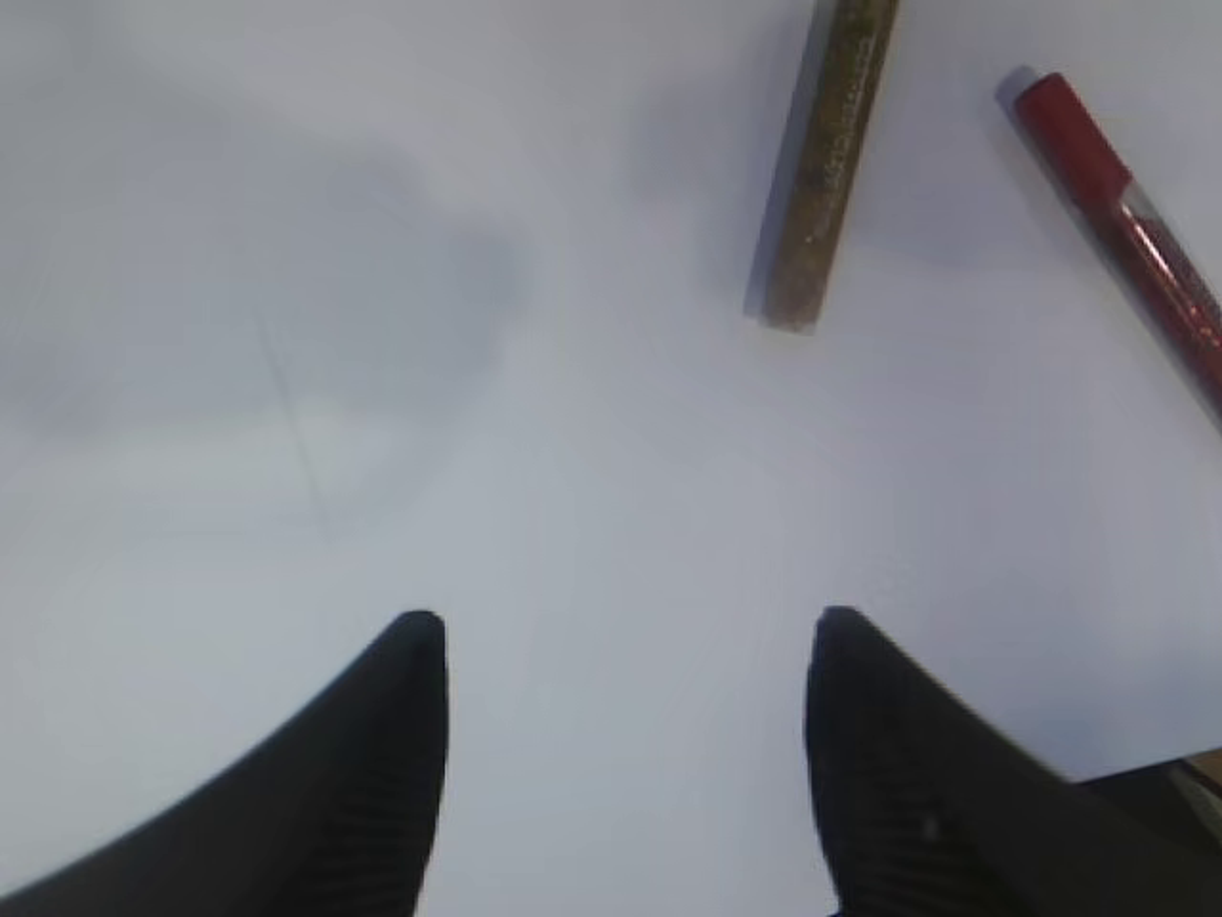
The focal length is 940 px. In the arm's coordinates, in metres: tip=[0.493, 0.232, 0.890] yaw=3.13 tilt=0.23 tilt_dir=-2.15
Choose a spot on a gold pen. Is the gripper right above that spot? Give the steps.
Gold pen: pixel (825, 163)
Spot straight below the gripper: (563, 471)
Error right in the picture ≈ 0.061 m
Error up in the picture ≈ 0.076 m
Picture right, in the arm's axes = (cos(yaw), sin(yaw)) = (cos(3.13), sin(3.13)) = (-1.000, 0.012)
Picture up, in the arm's axes = (-sin(yaw), cos(yaw)) = (-0.012, -1.000)
Move = error right × picture right + error up × picture up = 0.061 × (-1.000, 0.012) + 0.076 × (-0.012, -1.000) = (-0.062, -0.075) m
New position = tip + move = (0.493, 0.232) + (-0.062, -0.075) = (0.431, 0.157) m
Distance to move = √((-0.062)² + (-0.075)²) = 0.097 m
Lined up (within 0.02 m)? 0.097 ≥ 0.02, so no
